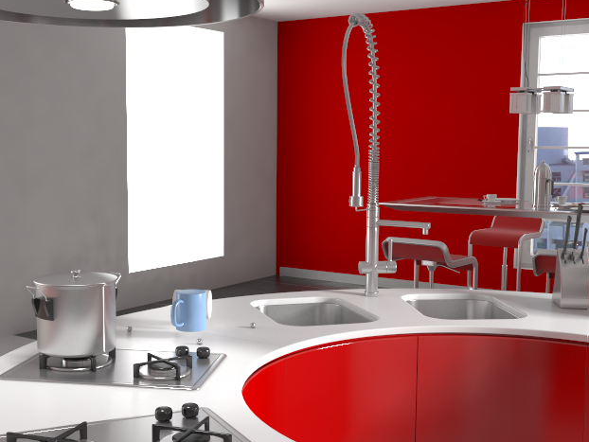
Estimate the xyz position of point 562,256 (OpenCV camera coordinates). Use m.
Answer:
(0.85, 0.11, 2.70)

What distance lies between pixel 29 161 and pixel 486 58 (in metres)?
3.98

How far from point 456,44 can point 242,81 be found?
203 centimetres

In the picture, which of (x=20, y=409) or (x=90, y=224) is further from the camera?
(x=90, y=224)

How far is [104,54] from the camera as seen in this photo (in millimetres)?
6550

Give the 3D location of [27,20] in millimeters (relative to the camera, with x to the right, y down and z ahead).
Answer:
(-579, -436, 1807)

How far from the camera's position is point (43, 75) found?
6.05 m

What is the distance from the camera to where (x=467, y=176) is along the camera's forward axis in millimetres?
7597

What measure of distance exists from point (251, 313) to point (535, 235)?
4133 millimetres

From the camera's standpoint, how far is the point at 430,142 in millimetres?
7764

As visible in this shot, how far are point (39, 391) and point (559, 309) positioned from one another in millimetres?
1653

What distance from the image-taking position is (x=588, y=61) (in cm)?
709

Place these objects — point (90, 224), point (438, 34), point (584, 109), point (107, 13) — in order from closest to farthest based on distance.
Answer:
point (107, 13) < point (90, 224) < point (584, 109) < point (438, 34)

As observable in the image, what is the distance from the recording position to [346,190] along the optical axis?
27.1 ft

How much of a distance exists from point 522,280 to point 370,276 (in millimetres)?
4902

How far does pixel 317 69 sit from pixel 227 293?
2418 mm

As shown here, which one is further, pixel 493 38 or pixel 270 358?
pixel 493 38

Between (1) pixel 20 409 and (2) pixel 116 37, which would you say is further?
(2) pixel 116 37

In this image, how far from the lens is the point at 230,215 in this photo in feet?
26.5

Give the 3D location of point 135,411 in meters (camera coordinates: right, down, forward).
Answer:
(-0.31, 0.37, 1.60)

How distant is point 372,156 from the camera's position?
2.79 metres

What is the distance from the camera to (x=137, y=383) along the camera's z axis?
5.79 feet

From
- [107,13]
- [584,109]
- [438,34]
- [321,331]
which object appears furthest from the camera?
[438,34]
